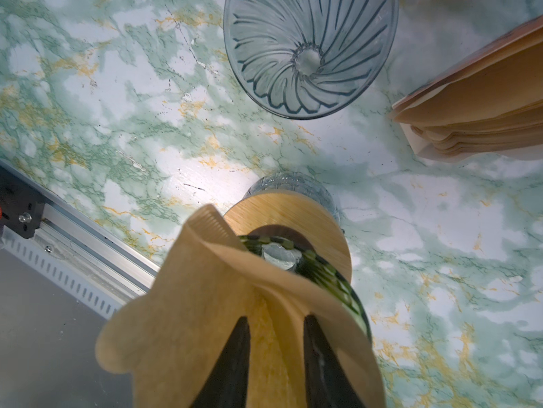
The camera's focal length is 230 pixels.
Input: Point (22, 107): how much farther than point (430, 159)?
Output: 8.1 cm.
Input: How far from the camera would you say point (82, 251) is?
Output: 33.5 cm.
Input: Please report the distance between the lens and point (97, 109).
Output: 27.8 cm.
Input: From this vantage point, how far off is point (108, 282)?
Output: 33.5 cm.
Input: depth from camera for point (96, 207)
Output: 31.2 cm.
